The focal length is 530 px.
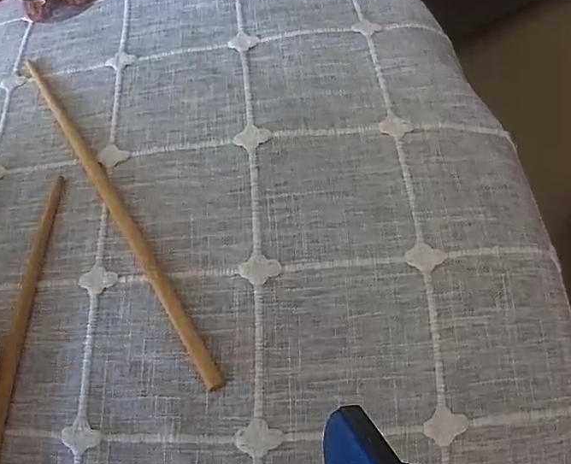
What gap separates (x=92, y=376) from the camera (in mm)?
200

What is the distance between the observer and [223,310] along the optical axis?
21.2 centimetres

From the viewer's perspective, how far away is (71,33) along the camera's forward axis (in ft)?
0.998

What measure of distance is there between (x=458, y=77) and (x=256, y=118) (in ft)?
0.368

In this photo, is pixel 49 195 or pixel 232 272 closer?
pixel 232 272

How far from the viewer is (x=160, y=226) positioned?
0.233 m

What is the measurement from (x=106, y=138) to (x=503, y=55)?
632mm

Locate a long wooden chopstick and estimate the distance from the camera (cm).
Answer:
[121, 220], 22.9 cm

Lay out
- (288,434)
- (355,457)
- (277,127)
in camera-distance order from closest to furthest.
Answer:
(355,457), (288,434), (277,127)

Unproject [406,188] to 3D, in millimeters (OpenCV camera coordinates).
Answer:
(56, -20, 236)

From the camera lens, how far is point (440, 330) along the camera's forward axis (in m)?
0.203

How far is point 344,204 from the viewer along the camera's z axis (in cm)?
23.3

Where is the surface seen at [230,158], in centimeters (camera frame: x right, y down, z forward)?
(-2.5, -3.5, 24.8)

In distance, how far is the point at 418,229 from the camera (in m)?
0.225

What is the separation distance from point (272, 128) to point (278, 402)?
0.427ft

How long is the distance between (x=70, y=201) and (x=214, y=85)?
0.097 meters

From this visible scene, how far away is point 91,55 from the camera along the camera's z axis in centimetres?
29.2

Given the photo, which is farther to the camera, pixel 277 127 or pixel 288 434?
pixel 277 127
